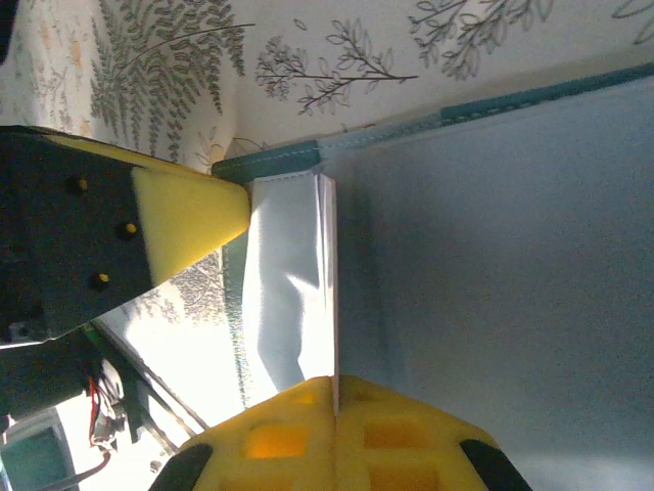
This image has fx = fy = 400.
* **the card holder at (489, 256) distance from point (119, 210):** 9.8 centimeters
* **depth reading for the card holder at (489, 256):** 8.9 centimeters
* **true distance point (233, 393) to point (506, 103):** 16.8 centimeters
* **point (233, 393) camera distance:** 18.9 centimeters
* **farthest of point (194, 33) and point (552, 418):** point (194, 33)
